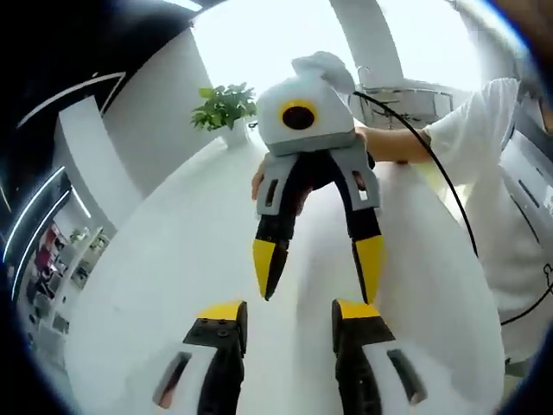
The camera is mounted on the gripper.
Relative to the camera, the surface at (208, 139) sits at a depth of two hundred fifteen centimetres.
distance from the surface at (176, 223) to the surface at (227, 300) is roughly thirty-two centimetres
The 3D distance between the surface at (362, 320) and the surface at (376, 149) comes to twenty-seven centimetres.
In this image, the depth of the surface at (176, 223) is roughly forty-two centimetres.
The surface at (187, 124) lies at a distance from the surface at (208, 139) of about thirty-nine centimetres.
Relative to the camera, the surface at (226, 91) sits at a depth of seventy-one centimetres.
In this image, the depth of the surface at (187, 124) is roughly one hundred ninety-eight centimetres.
